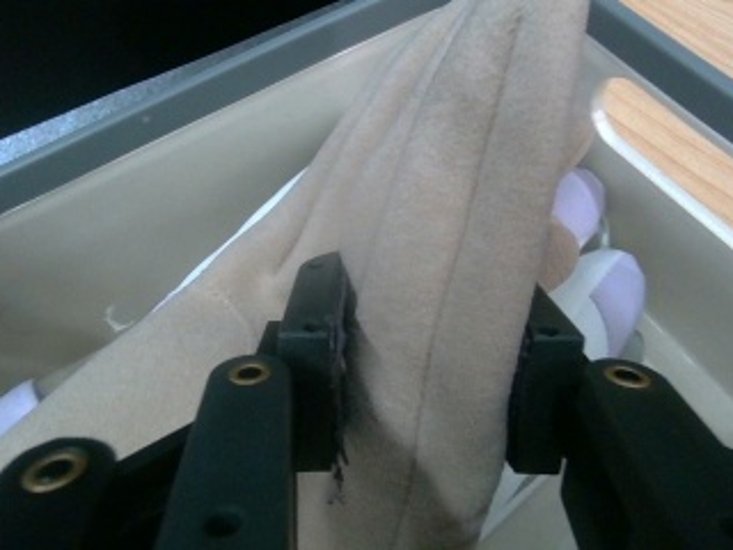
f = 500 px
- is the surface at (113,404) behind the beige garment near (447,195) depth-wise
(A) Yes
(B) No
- A
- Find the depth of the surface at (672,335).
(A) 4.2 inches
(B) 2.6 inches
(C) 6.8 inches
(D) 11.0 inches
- C
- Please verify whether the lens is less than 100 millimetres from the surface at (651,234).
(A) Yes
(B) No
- B
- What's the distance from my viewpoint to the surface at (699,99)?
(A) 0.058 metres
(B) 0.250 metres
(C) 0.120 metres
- C
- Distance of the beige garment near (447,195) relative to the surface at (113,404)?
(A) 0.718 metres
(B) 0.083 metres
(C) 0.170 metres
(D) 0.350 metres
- B
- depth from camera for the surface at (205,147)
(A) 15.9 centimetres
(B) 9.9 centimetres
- A
